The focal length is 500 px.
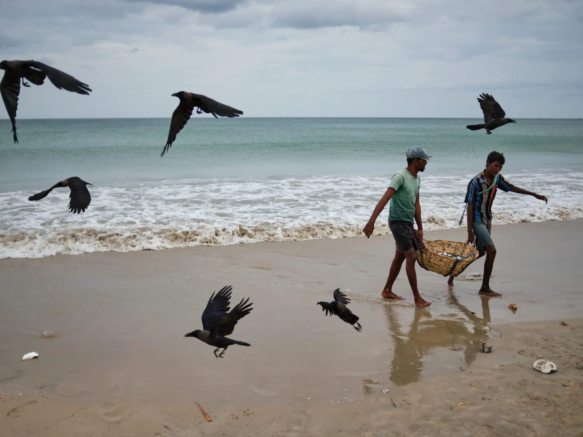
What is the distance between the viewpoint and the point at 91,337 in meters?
4.44

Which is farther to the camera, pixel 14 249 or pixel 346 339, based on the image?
pixel 14 249

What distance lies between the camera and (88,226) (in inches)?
335

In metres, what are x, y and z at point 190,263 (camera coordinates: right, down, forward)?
(-1.38, 0.62, 6.81)

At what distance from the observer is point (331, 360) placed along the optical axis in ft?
13.1

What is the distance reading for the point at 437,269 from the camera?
537 centimetres

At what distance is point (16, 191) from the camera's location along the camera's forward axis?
40.9ft

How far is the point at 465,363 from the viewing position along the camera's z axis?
395 cm

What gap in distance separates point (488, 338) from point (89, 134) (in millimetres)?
45286

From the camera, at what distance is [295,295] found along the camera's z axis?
549cm

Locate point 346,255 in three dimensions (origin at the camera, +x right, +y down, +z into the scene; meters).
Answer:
(0.80, 0.53, 7.28)

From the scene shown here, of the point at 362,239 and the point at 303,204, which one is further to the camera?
the point at 303,204

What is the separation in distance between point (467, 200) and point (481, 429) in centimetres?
300

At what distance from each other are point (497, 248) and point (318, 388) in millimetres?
5072

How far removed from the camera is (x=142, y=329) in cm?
461

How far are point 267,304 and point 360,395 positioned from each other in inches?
76.7

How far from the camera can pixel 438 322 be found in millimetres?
4795

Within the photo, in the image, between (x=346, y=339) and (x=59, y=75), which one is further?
(x=346, y=339)

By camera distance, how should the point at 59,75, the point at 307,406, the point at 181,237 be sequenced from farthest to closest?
1. the point at 181,237
2. the point at 307,406
3. the point at 59,75

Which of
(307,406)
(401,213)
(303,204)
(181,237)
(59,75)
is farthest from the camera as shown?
(303,204)

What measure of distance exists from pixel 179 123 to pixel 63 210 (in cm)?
782

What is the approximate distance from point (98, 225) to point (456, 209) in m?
7.04

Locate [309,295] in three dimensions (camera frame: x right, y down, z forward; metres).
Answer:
(0.20, 0.85, 5.54)
